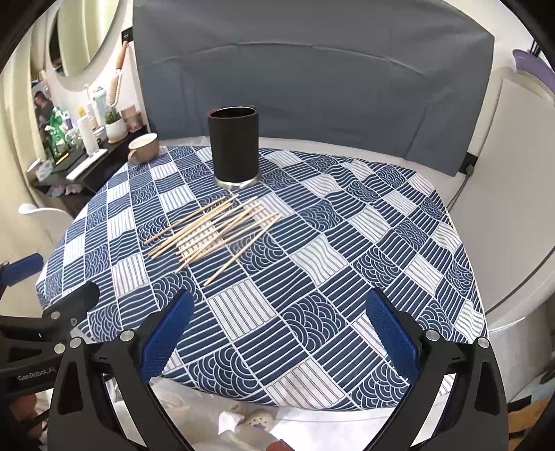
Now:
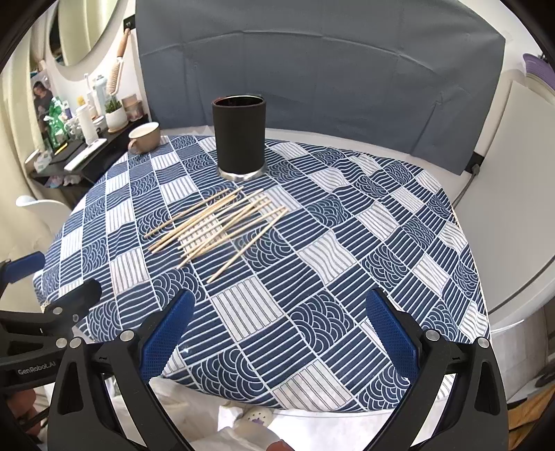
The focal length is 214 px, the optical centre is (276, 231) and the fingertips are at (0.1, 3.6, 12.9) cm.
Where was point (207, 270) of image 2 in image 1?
[204, 273]
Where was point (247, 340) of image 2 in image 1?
[242, 339]
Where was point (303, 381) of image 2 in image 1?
[296, 378]
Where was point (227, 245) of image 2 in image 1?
[223, 250]
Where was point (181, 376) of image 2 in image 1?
[178, 374]
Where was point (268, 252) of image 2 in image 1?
[262, 256]
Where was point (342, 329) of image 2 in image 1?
[334, 328]
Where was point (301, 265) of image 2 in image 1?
[294, 268]
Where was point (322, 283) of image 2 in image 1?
[313, 284]
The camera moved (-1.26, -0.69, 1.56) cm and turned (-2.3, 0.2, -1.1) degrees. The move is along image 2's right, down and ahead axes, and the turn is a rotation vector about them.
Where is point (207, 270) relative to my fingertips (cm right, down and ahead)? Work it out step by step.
Match in image 1: (204, 273)
Lens distortion: small
Without the rotation = (204, 273) rotated by (2.3, -0.2, 1.1) degrees = (203, 263)
Parallax in y = 263 − 270 = -7 px, too small to triangulate
Depth by eye ≈ 30.7 cm
Right of the camera ≈ -10.4 cm
Down from the camera ≈ 5.8 cm
Offset = (right, down, depth) − fingertips = (-10.4, 5.8, 30.7) − (0.1, 3.6, 12.9) = (-10.5, 2.2, 17.8) cm
Between the fingers? no
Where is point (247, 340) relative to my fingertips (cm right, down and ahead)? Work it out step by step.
Match in image 1: (242, 339)
Lens distortion: large, but it has little effect on this depth
Without the rotation = (242, 339) rotated by (2.3, -0.2, 1.1) degrees = (240, 328)
Parallax in y = 328 − 340 = -12 px
Pixels from centre = 328 − 231 = 97 px
Depth = (focal length × move down − pixels from centre × move ahead) ÷ parallax = (214 × (-0.69) − 97 × 1.56) ÷ (-12) = (-147.66 − 151.32) ÷ (-12) = -298.98 ÷ (-12) = 24.9 cm
Right of the camera ≈ -3.7 cm
Down from the camera ≈ 14.0 cm
Offset = (right, down, depth) − fingertips = (-3.7, 14.0, 24.9) − (0.1, 3.6, 12.9) = (-3.8, 10.4, 12.0) cm
Between the fingers? no
